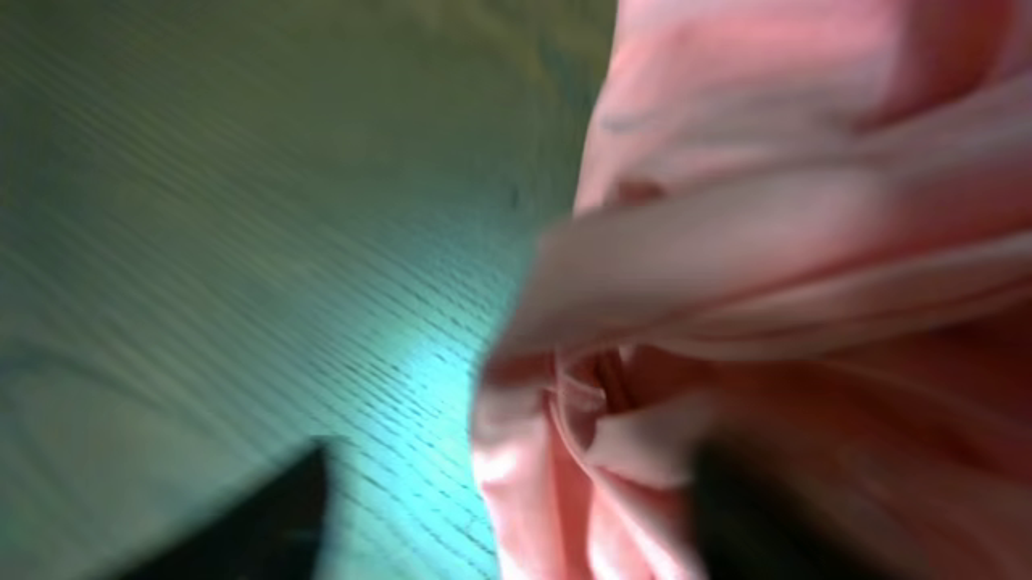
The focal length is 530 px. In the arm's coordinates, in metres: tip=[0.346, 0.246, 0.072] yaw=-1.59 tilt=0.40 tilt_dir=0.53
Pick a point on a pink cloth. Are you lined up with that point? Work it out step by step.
Pink cloth: at (779, 290)
Going straight down, the gripper lands at: (565, 370)
Error right in the picture: about 0.054 m
Error up in the picture: about 0.032 m
Picture right, in the arm's axes = (cos(yaw), sin(yaw)) = (cos(-1.59), sin(-1.59)) = (-0.019, -1.000)
Picture up, in the arm's axes = (-sin(yaw), cos(yaw)) = (1.000, -0.019)
Move = error right * picture right + error up * picture up = 0.054 * (-0.019, -1.000) + 0.032 * (1.000, -0.019) = (0.031, -0.055) m
Target = tip + move = (0.346, 0.246) + (0.031, -0.055) = (0.377, 0.191) m
Distance to move = sqrt(0.031^2 + (-0.055)^2) = 0.063 m
Lined up (within 0.02 m)? 0.063 >= 0.02, so no
